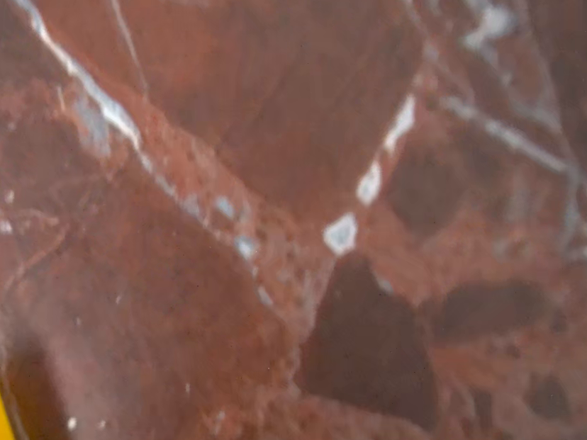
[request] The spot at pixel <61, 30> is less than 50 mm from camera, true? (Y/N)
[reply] N
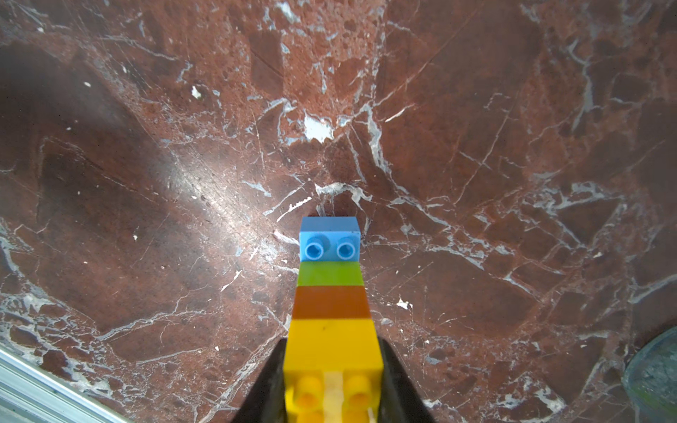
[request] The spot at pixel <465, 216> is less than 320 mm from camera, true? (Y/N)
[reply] Y
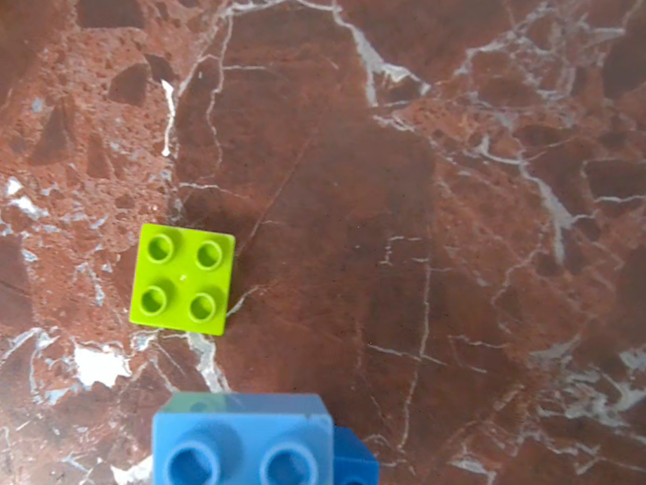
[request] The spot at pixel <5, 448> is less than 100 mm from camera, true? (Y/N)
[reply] N
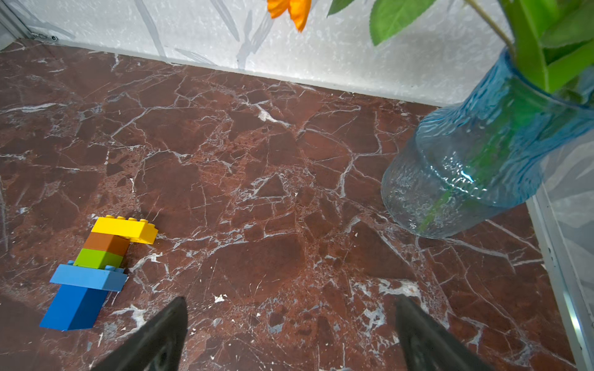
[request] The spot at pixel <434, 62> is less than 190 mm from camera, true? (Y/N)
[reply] N
